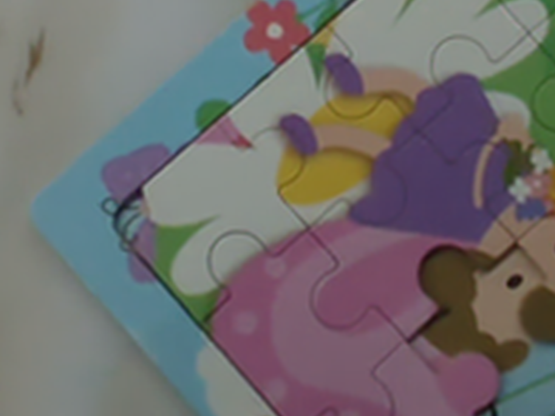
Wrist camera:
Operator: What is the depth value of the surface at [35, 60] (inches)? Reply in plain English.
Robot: It's roughly 11 inches from the lens.
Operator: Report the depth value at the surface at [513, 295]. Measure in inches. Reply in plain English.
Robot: It's 11 inches away.
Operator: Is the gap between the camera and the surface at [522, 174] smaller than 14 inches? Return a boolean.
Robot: True
